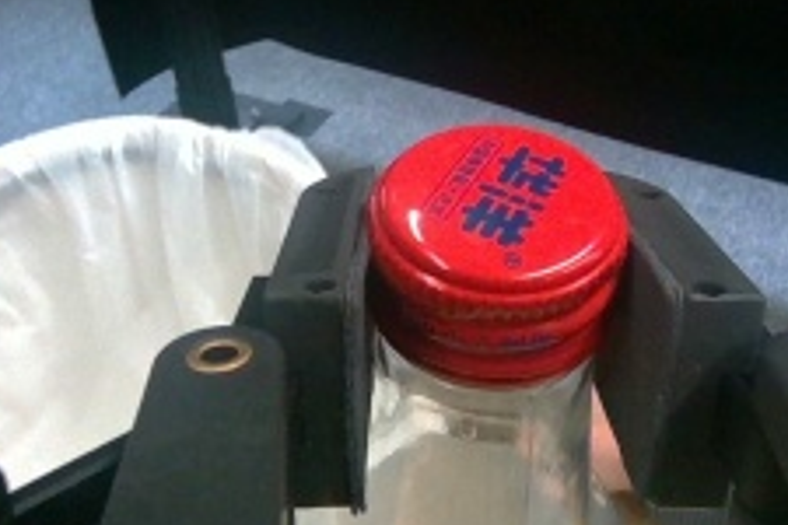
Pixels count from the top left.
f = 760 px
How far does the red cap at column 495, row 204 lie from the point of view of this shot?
3.6 inches
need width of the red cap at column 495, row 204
1.2 inches
